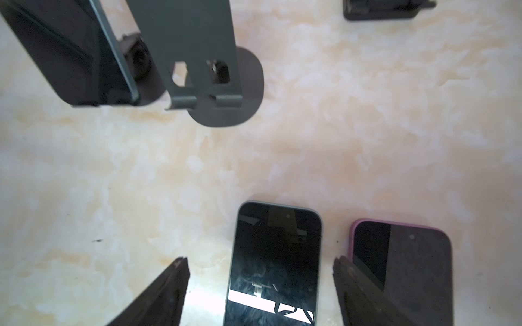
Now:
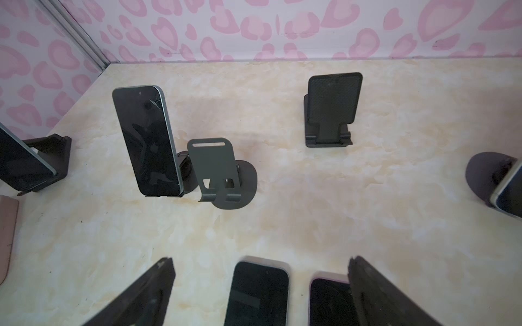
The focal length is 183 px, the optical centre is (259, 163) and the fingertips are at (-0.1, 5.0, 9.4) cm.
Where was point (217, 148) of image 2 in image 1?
out of view
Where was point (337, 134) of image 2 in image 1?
out of view
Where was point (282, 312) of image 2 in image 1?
[312, 269]
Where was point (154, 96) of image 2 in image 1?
out of view
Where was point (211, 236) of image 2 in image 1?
[197, 168]
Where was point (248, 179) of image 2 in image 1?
[249, 78]
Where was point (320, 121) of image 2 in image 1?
out of view
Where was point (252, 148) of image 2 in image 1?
[252, 24]
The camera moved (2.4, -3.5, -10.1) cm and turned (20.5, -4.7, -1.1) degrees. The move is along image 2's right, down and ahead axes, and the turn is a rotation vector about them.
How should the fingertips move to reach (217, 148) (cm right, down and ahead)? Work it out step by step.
Match in image 1: out of view, so can't triangulate
Depth ≈ 21.9 cm
Right of the camera = (x - centre x) * depth / focal length = (217 - 259) * 21.9 / 183 = -5.0 cm
Down from the camera = (y - centre y) * depth / focal length = (148 - 163) * 21.9 / 183 = -1.8 cm
Offset = (right, down, depth) - fingertips = (-5.0, -1.8, 21.9) - (-0.1, 5.0, 9.4) = (-4.9, -6.8, 12.5) cm
Would the fingertips close on that exact spot? no
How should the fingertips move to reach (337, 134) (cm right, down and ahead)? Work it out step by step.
Match in image 1: out of view, so can't triangulate
Depth ≈ 28.6 cm
Right of the camera ≈ 12.3 cm
Down from the camera ≈ -4.3 cm
Offset = (right, down, depth) - fingertips = (12.3, -4.3, 28.6) - (-0.1, 5.0, 9.4) = (12.4, -9.3, 19.2) cm
Would the fingertips close on that exact spot? no
